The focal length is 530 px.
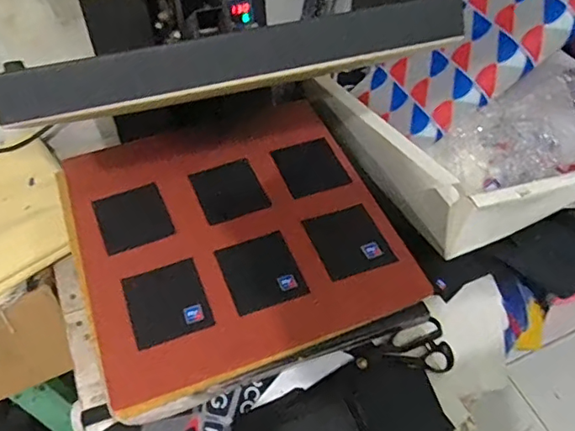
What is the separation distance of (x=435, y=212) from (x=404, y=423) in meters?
0.279

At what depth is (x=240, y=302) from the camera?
62.4cm

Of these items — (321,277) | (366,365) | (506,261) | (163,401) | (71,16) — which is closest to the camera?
(163,401)

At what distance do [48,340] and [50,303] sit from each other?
6.0 centimetres

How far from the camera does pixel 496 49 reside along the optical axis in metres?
0.812

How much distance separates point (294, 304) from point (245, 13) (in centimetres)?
42.5

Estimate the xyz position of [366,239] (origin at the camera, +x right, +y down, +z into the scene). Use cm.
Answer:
(10.0, 3.0, 68.1)

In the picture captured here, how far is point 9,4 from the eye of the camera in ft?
2.481

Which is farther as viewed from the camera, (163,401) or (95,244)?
(95,244)

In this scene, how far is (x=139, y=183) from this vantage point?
72.6cm

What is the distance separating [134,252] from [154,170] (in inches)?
5.37

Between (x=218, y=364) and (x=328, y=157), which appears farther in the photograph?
(x=328, y=157)

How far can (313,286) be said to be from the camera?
0.641 meters

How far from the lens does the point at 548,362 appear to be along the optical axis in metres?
1.318

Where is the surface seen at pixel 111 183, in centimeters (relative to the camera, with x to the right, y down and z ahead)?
(-24.1, -4.4, 72.0)

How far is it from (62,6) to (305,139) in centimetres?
41.3

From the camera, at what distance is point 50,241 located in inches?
31.18

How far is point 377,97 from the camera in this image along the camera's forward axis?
0.890 m

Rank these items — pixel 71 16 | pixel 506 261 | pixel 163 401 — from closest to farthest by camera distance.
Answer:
pixel 163 401
pixel 71 16
pixel 506 261

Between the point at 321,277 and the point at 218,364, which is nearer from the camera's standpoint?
the point at 218,364

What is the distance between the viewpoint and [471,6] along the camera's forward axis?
85.0 cm

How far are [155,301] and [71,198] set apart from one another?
0.204m

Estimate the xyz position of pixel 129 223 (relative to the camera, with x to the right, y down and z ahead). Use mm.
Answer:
(-205, 10, 684)
